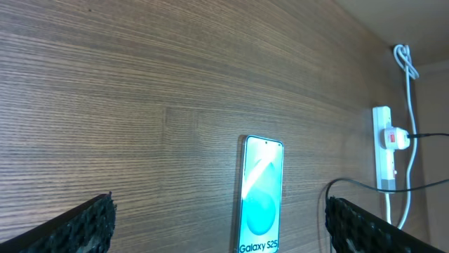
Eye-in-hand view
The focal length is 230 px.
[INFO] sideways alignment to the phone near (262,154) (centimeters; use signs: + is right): 4.9
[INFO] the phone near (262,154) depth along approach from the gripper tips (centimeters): 17.7
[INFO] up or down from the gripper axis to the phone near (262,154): down
